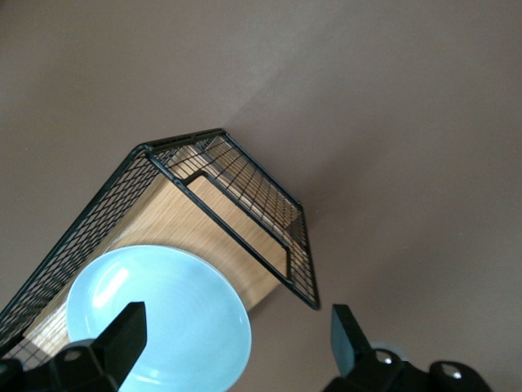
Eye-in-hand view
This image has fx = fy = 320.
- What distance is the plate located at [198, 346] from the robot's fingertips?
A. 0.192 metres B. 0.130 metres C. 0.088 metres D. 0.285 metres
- A
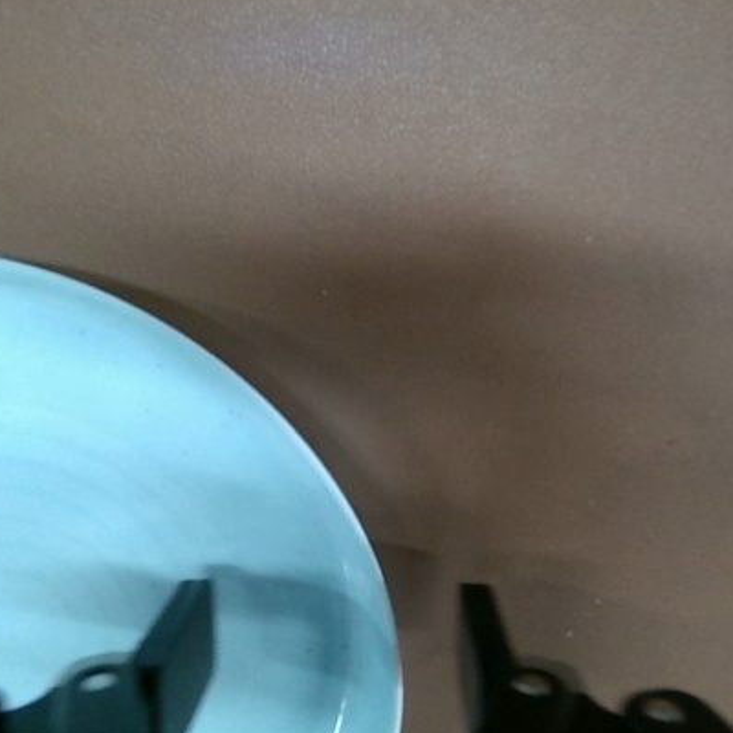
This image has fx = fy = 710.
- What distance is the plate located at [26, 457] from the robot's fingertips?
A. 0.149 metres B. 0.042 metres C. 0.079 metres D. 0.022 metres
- C
